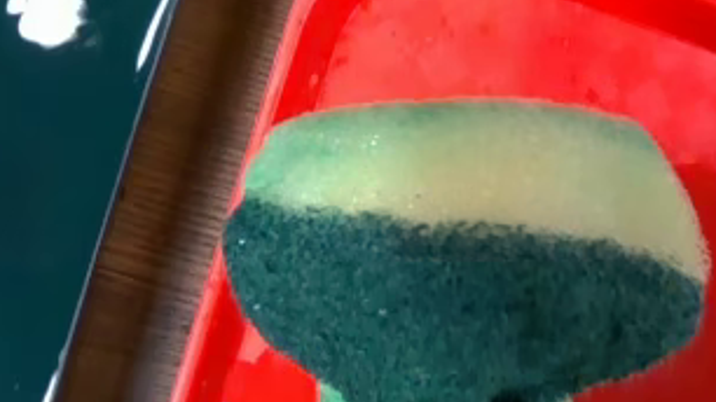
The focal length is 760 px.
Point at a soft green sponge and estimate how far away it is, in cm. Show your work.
Pixel: (466, 260)
Edges: (242, 302), (670, 350)
Apparent span = sqrt((670 - 242)^2 + (350 - 302)^2) = 431 px
Real span: about 4.5 cm
Distance from the camera = focal length * real span / apparent span = 760 * 4.5 / 431 = 7.9 cm
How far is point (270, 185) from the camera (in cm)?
7.8
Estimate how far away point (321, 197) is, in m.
0.075
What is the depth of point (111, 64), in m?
0.203
